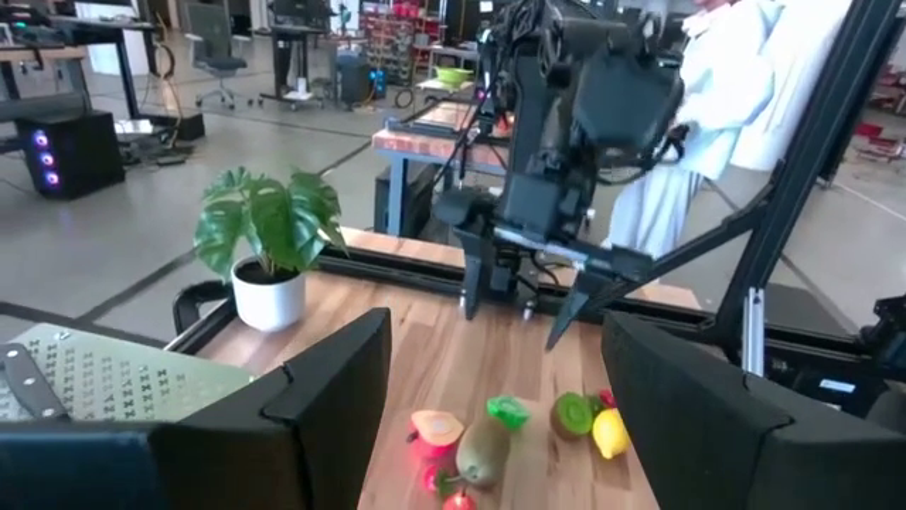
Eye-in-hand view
The physical width of the fruit at pixel (571, 411) comes out to 50 mm.
From where the picture was taken, the fruit at pixel (571, 411) is about 527 mm away.
